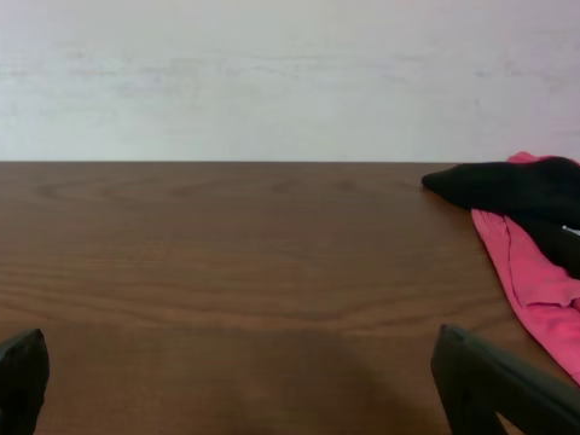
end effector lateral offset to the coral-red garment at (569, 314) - right: 10 in
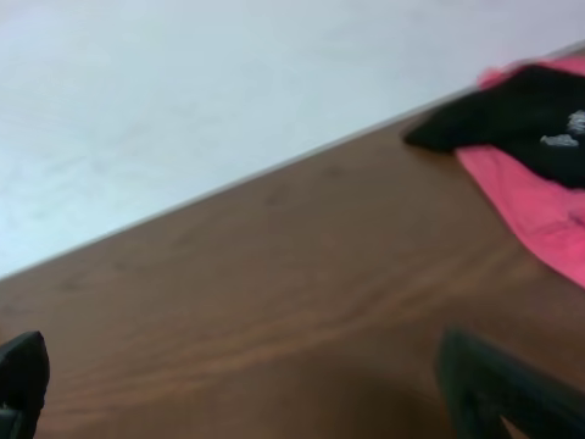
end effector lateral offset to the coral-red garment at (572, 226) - right: 10 in
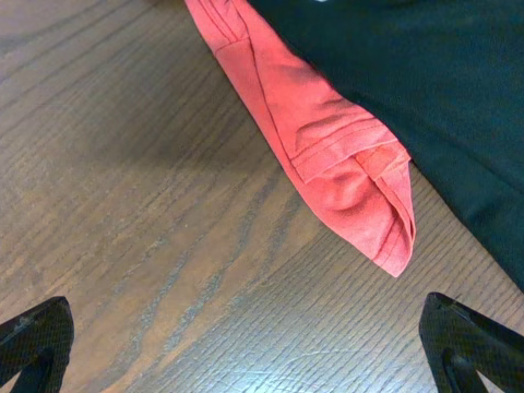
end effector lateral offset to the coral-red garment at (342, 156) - right: 2 in
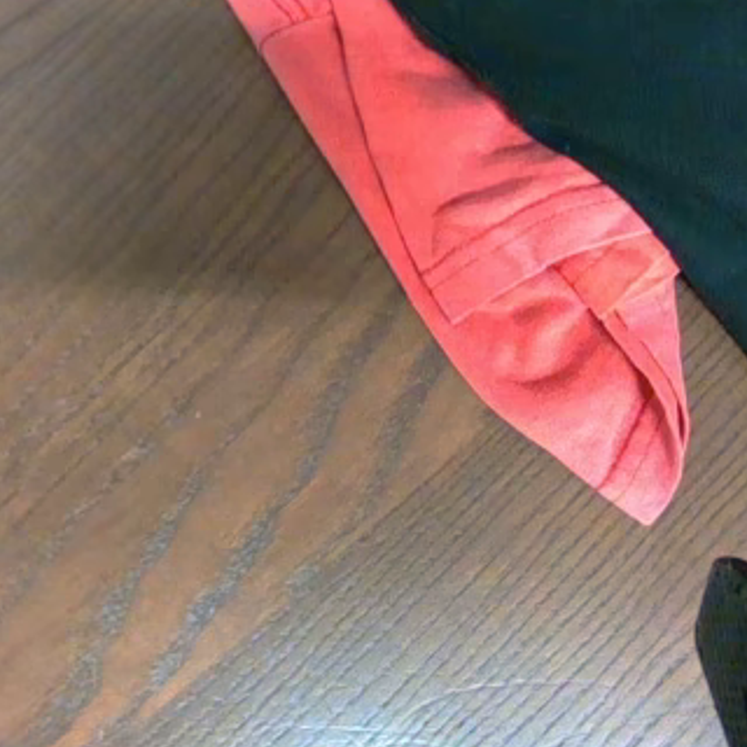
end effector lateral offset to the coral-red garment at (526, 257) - right: 2 in
